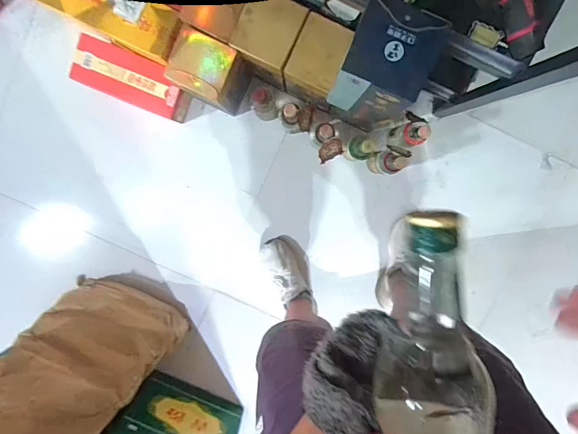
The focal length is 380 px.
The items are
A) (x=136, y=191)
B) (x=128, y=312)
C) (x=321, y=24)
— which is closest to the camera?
(x=321, y=24)

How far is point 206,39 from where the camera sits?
81.6 cm

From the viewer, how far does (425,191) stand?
3.769ft

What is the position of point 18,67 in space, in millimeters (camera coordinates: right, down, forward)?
(-813, -447, 1141)

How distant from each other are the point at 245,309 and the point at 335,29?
0.82 metres

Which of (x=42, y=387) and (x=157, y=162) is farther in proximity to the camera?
(x=157, y=162)

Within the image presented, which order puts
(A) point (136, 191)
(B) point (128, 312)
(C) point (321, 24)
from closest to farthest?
1. (C) point (321, 24)
2. (B) point (128, 312)
3. (A) point (136, 191)

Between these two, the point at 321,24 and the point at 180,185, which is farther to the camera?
the point at 180,185

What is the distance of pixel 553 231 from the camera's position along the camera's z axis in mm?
1150

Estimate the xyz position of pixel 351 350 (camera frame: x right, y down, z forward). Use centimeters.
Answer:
(4.0, 8.5, 24.2)

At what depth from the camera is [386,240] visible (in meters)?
1.18

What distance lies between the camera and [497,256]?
1.17 m

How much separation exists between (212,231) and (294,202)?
0.900 ft

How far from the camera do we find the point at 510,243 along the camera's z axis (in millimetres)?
1167

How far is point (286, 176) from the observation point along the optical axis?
3.768 ft

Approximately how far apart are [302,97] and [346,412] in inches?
38.34

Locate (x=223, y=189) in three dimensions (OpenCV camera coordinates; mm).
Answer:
(-201, -85, 1166)

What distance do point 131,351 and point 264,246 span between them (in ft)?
1.51

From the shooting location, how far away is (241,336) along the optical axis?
1.20 m

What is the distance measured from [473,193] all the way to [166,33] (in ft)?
3.07

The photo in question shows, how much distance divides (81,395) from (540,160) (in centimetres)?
139.7

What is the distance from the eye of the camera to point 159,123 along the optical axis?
114.7 centimetres
